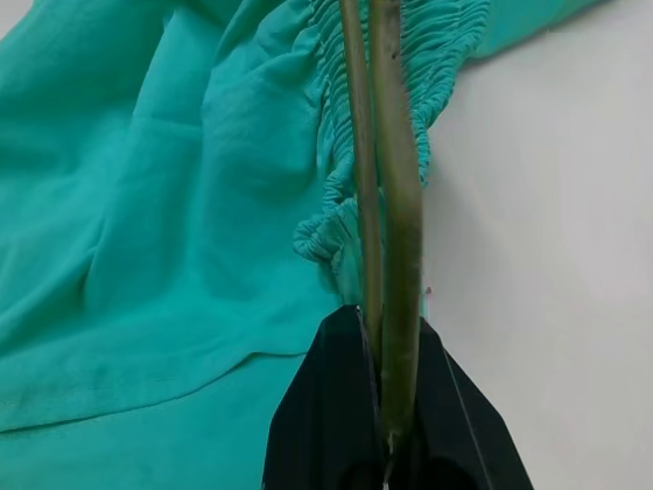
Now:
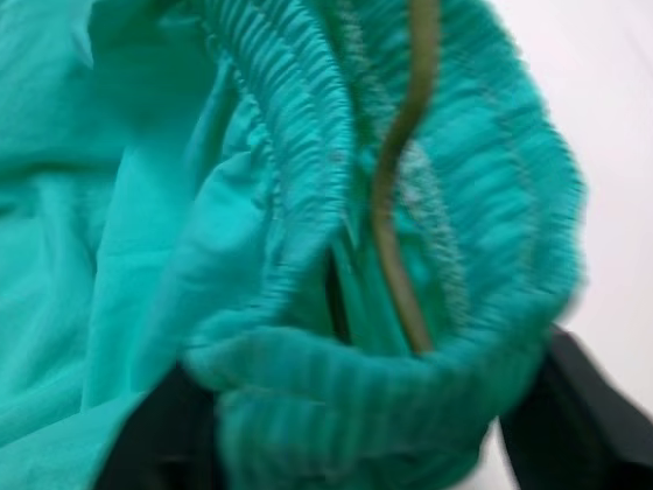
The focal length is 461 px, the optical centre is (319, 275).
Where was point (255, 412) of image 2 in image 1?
moved
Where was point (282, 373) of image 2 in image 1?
moved
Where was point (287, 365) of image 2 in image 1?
moved
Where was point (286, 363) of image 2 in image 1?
moved
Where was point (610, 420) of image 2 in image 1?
on the gripper
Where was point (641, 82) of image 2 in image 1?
out of view
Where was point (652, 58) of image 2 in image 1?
out of view
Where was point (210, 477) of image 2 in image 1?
on the gripper
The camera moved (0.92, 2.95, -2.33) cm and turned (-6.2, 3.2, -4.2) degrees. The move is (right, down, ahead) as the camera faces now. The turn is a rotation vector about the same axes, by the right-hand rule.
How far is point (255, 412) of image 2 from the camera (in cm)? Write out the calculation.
In image 1: it moved, so can't triangulate
Depth by eye ~ 6.3 cm
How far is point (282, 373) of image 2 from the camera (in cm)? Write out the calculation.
In image 1: it moved, so can't triangulate
Depth by eye ~ 6.1 cm
